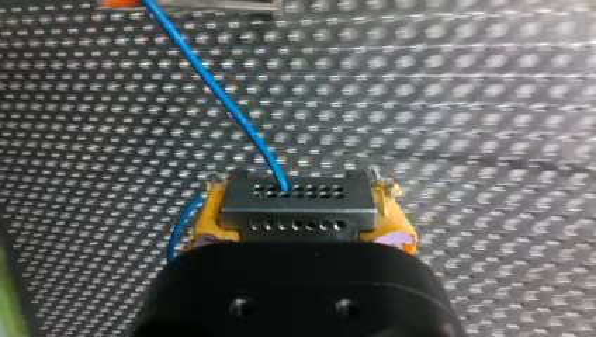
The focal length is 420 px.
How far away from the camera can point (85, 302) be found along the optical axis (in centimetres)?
54.2

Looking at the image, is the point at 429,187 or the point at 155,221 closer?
the point at 429,187

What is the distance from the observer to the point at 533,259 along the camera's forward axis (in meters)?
0.35

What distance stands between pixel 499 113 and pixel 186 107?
271 millimetres

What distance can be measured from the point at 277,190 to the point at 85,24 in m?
0.37

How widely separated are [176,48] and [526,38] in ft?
0.93

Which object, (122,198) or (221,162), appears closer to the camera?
(221,162)

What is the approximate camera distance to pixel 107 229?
1.595 feet

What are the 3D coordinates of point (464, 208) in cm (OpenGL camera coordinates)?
(13.6, -2.3, -35.0)

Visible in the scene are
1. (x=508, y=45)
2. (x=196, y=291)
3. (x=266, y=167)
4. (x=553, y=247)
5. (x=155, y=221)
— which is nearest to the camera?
(x=196, y=291)

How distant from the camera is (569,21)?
28.6 centimetres

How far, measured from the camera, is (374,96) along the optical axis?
0.34 metres

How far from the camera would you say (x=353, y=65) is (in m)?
0.34

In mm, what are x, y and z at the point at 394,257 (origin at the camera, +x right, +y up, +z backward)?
(19, -16, -86)

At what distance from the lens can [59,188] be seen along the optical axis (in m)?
0.49

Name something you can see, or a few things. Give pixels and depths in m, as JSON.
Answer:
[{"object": "connector", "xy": [297, 207], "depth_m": 0.118}]

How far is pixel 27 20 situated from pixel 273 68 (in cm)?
26.5

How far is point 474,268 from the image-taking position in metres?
0.36
